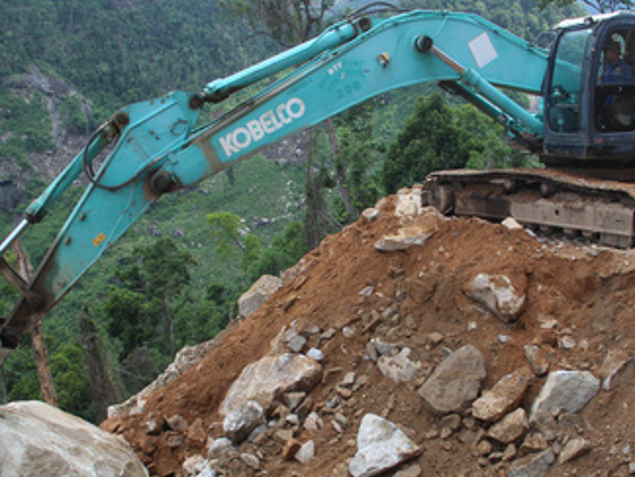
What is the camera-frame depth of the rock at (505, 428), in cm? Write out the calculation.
Edge pixels: (489, 438), (525, 411)
Physical size across the view ~ 31.2 cm
Size in pixels = sqrt((525 - 489)**2 + (438 - 411)**2) = 45 px
Focal length ~ 770 px
Depth = focal length * physical size / size in pixels = 770 * 31.2 / 45 = 533.9 cm
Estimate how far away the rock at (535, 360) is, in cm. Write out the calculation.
Edge pixels: (527, 344), (545, 375)
Physical size across the view ~ 26.1 cm
Size in pixels = sqrt((545 - 527)**2 + (375 - 344)**2) = 36 px
Depth = focal length * physical size / size in pixels = 770 * 26.1 / 36 = 558.2 cm
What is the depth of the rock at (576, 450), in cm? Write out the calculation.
Edge pixels: (557, 458), (590, 442)
Physical size across the view ~ 24.0 cm
Size in pixels = sqrt((590 - 557)**2 + (458 - 442)**2) = 37 px
Depth = focal length * physical size / size in pixels = 770 * 24.0 / 37 = 499.5 cm
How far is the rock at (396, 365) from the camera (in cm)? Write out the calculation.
Edge pixels: (376, 365), (421, 365)
Physical size across the view ~ 35.2 cm
Size in pixels = 421 - 376 = 45 px
Depth = focal length * physical size / size in pixels = 770 * 35.2 / 45 = 602.3 cm
